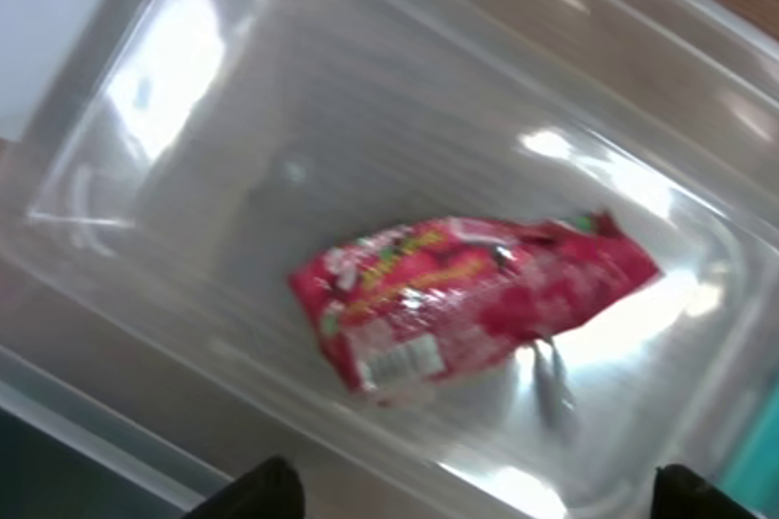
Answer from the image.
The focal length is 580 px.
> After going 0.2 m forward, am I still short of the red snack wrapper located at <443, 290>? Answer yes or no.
No.
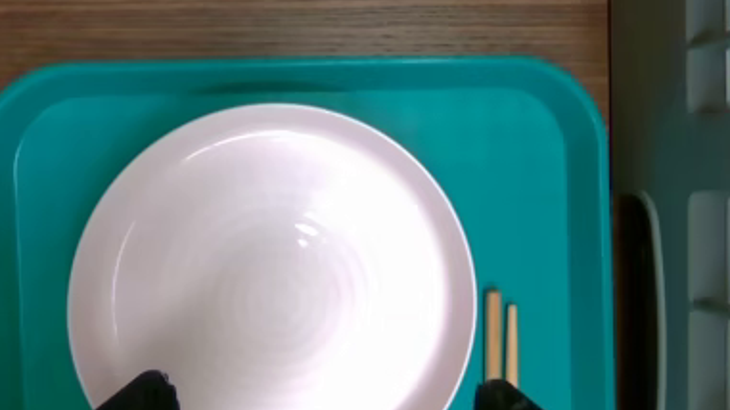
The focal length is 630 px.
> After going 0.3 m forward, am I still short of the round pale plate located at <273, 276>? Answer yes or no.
No.
